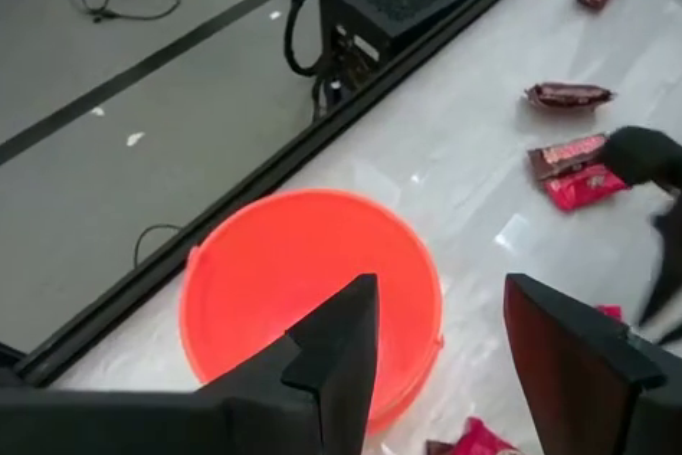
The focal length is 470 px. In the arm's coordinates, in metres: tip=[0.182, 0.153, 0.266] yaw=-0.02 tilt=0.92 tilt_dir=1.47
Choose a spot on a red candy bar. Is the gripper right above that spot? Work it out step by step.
Red candy bar: pixel (485, 454)
Spot straight below the gripper: (380, 452)
Gap right in the image ~ 0.073 m
Gap up in the image ~ -0.004 m
Image right, in the arm's axes = (cos(yaw), sin(yaw)) = (cos(-0.02), sin(-0.02)) = (1.000, -0.020)
Image up, in the arm's axes = (-sin(yaw), cos(yaw)) = (0.020, 1.000)
Move = gap right * image right + gap up * image up = 0.073 * (1.000, -0.020) + (-0.004) * (0.020, 1.000) = (0.073, -0.005) m
New position = tip + move = (0.182, 0.153) + (0.073, -0.005) = (0.255, 0.148) m
Distance to move = sqrt(0.073**2 + (-0.005)**2) = 0.073 m
Lined up (within 0.02 m)? 0.073 >= 0.02, so no
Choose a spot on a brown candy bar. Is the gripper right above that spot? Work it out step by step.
Brown candy bar: pixel (551, 95)
Spot straight below the gripper: (380, 452)
Gap right in the image ~ 0.172 m
Gap up in the image ~ 0.336 m
Image right, in the arm's axes = (cos(yaw), sin(yaw)) = (cos(-0.02), sin(-0.02)) = (1.000, -0.020)
Image up, in the arm's axes = (-sin(yaw), cos(yaw)) = (0.020, 1.000)
Move = gap right * image right + gap up * image up = 0.172 * (1.000, -0.020) + 0.336 * (0.020, 1.000) = (0.179, 0.333) m
New position = tip + move = (0.182, 0.153) + (0.179, 0.333) = (0.361, 0.486) m
Distance to move = sqrt(0.179**2 + 0.333**2) = 0.378 m
Lined up (within 0.02 m)? 0.378 >= 0.02, so no
